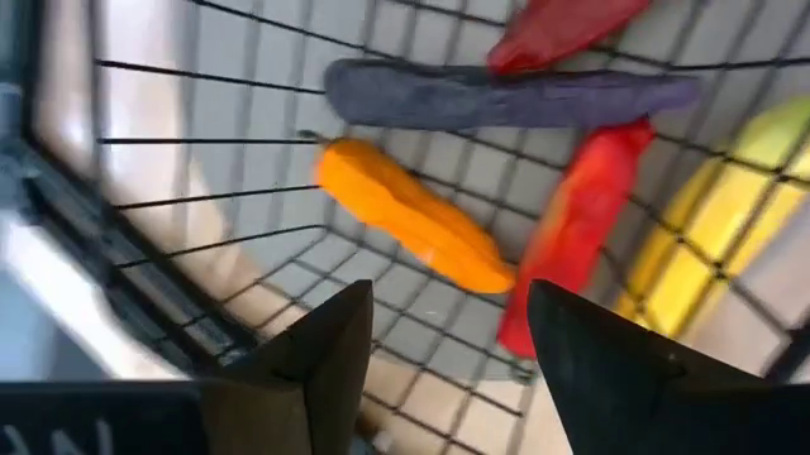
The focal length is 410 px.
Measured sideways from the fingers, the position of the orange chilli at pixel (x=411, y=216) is 1 cm to the left.
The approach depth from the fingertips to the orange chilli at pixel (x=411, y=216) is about 13 cm.
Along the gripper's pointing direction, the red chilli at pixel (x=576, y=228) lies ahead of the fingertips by 10 cm.
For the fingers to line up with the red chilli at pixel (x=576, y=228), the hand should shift 7 cm to the right.
